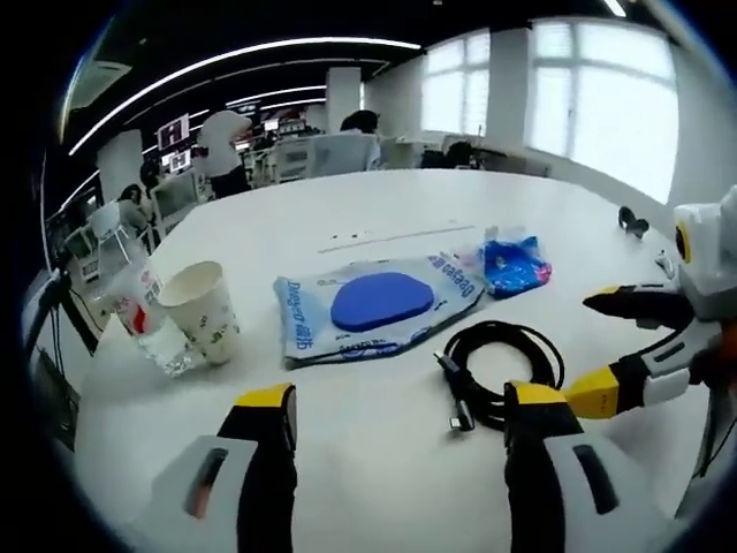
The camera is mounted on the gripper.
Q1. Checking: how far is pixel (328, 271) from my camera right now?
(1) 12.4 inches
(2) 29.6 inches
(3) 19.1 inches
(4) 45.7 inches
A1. 1

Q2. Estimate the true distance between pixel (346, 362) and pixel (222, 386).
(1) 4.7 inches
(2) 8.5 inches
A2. 1

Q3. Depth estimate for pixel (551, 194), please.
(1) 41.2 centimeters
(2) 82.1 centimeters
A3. 2

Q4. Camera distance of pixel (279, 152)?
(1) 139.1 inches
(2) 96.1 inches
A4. 2

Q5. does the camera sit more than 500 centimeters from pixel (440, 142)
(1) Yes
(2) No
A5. 2

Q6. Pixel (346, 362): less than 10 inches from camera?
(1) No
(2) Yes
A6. 2

